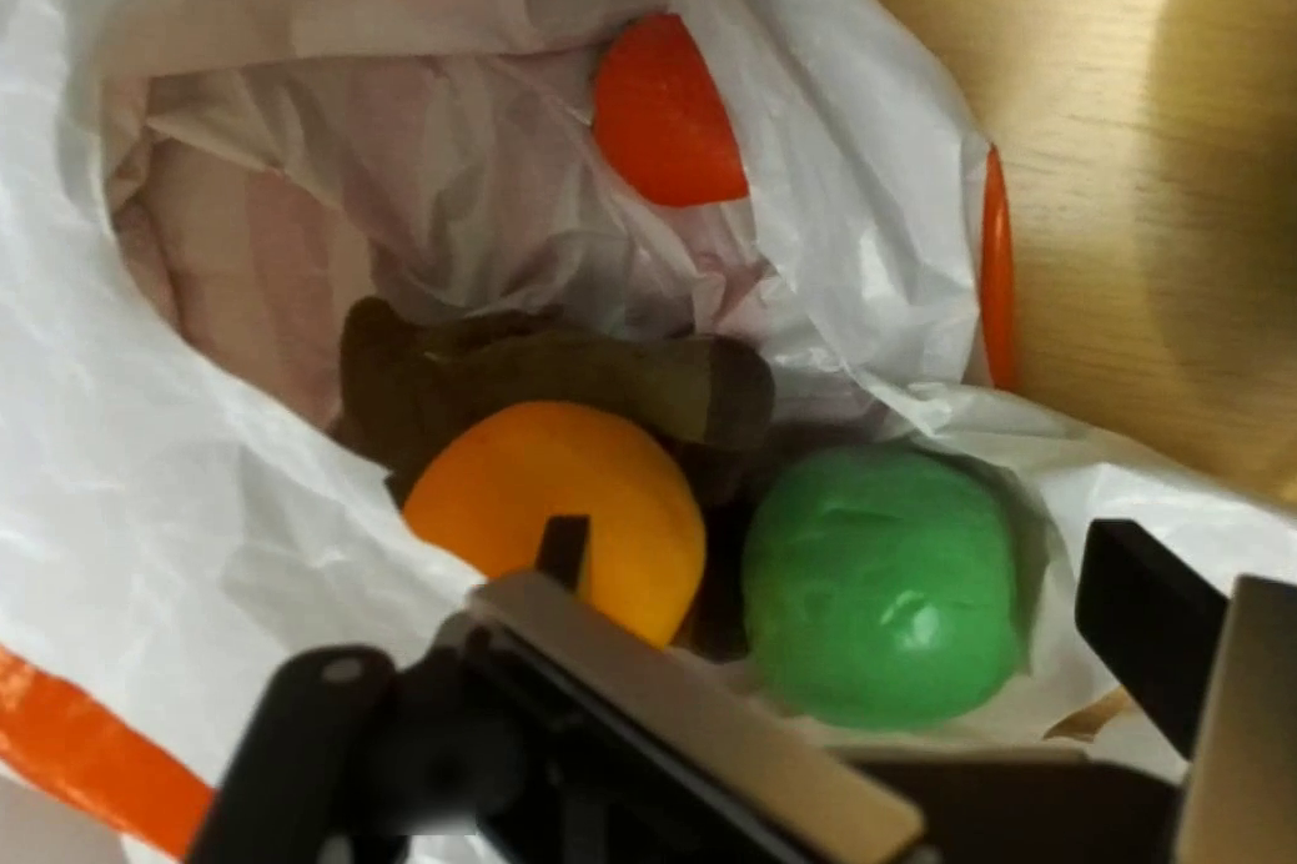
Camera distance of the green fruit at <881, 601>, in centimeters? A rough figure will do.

roughly 23 cm

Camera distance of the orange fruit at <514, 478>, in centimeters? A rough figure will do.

roughly 21 cm

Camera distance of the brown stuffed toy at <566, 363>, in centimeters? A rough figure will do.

roughly 24 cm

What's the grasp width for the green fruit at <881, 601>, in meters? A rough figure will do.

roughly 0.07 m

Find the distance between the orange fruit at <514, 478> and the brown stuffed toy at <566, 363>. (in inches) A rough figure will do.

roughly 2 in

